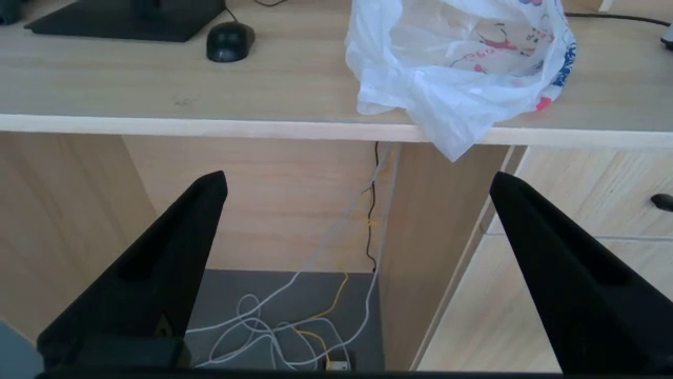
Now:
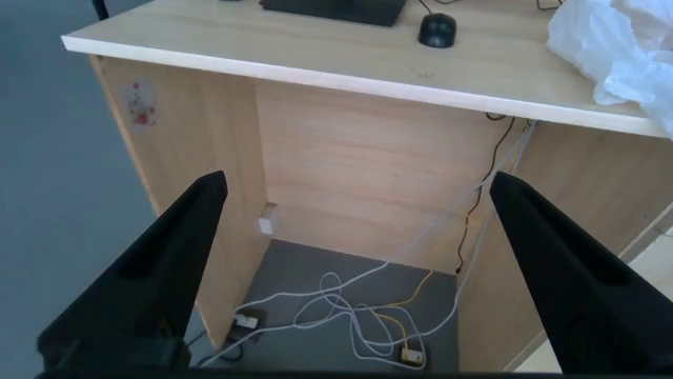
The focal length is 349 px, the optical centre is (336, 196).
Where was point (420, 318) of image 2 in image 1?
[341, 326]
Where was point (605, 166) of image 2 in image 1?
[447, 162]
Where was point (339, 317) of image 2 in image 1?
[258, 342]
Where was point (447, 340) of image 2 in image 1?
[371, 344]
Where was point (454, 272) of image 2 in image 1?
[371, 271]
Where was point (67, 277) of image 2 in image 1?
out of view
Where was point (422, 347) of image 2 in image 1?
[346, 357]
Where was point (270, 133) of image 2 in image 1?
[142, 160]
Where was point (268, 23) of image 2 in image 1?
[28, 53]
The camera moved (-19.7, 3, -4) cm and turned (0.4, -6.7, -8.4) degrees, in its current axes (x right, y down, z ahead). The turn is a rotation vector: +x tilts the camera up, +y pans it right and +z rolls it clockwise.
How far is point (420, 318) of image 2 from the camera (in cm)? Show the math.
Match in image 1: (341, 326)
Lens distortion: small
Corrected for the turn = (341, 326) rotated by (-0.4, 6.7, 8.4) degrees = (363, 332)
Disparity in x = 363 − 420 = -57 px
Pixels from centre = 363 − 336 = 27 px
Depth = (focal length × move right − pixels from centre × move ahead) ÷ disparity = (349 × (-19.7) − 27 × (-4)) ÷ (-57) = (-6875.3 − (-108)) ÷ (-57) = -6767.3 ÷ (-57) = 118.7 cm
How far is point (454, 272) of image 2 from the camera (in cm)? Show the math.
Match in image 1: (371, 271)
Lens distortion: small
Corrected for the turn = (371, 271) rotated by (-0.4, 6.7, 8.4) degrees = (401, 282)
Disparity in x = 401 − 454 = -53 px
Pixels from centre = 401 − 336 = 65 px
Depth = (focal length × move right − pixels from centre × move ahead) ÷ disparity = (349 × (-19.7) − 65 × (-4)) ÷ (-53) = (-6875.3 − (-260)) ÷ (-53) = -6615.3 ÷ (-53) = 124.8 cm
